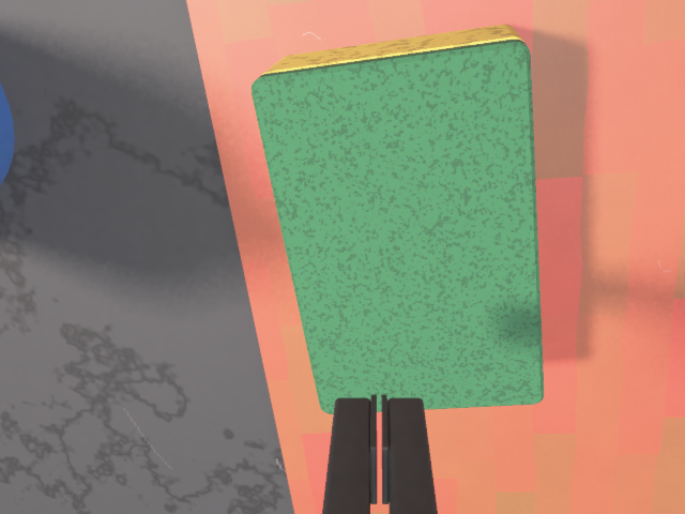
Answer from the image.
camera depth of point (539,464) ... 9 in
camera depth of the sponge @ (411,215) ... 6 in
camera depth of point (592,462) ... 9 in
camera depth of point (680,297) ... 8 in
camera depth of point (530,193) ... 6 in
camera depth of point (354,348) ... 7 in
